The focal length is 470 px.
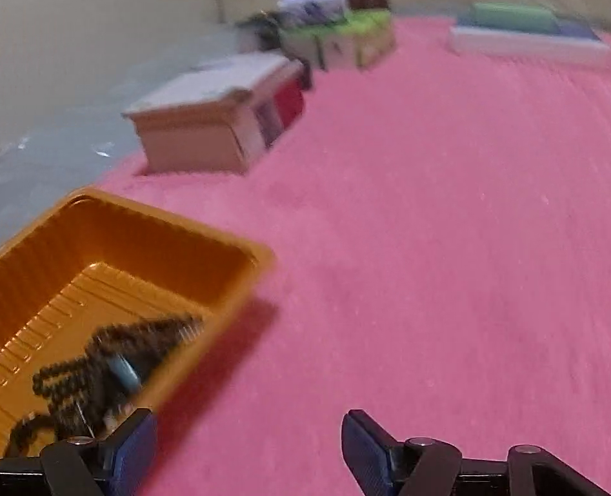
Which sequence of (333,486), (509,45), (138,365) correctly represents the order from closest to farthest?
(333,486), (138,365), (509,45)

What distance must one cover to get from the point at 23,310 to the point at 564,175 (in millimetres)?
571

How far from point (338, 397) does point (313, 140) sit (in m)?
0.423

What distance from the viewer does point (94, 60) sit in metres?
1.324

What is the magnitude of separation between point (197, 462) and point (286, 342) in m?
0.111

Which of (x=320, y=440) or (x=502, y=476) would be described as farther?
(x=320, y=440)

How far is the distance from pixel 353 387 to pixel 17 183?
76.8 centimetres

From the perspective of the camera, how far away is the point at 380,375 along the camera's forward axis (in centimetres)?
30.7

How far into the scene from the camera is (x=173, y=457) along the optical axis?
27.1cm

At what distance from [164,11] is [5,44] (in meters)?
0.728

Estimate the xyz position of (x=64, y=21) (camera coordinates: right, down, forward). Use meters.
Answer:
(-0.685, -0.698, 1.190)

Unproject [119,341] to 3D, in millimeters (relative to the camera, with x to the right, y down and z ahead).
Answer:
(-133, 66, 322)

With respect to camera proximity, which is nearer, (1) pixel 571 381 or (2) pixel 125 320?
(1) pixel 571 381

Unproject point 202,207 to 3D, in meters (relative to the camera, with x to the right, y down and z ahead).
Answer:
(-0.116, -0.047, 0.534)

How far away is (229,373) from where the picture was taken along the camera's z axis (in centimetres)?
32.6

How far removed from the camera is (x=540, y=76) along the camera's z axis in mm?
785

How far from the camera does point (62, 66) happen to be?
3.967 feet

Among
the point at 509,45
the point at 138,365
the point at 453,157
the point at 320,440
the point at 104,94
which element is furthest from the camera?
the point at 104,94

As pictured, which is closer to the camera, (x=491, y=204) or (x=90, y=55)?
(x=491, y=204)

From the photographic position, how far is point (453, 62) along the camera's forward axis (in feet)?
2.926

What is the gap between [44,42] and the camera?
113.3 centimetres

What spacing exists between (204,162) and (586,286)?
18.23 inches

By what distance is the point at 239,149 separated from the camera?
58.5cm
